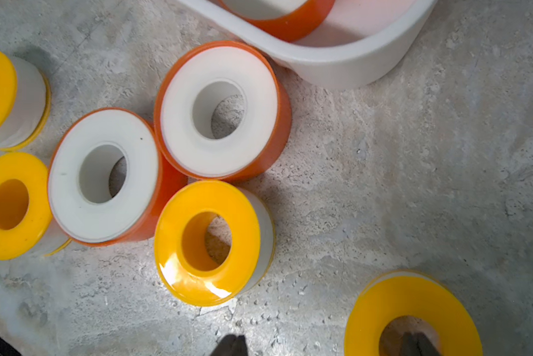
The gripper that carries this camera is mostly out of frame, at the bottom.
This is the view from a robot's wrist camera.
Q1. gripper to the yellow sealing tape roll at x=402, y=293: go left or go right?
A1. right

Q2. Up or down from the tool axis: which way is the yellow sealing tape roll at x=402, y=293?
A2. down

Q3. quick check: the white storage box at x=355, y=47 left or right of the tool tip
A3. right

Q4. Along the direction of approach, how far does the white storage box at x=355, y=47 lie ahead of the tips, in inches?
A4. ~2.7 inches

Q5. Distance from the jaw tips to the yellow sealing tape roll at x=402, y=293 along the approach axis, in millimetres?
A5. ~46 millimetres

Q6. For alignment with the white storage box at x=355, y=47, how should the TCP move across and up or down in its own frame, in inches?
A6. right: 0.5 inches, up: 2.6 inches

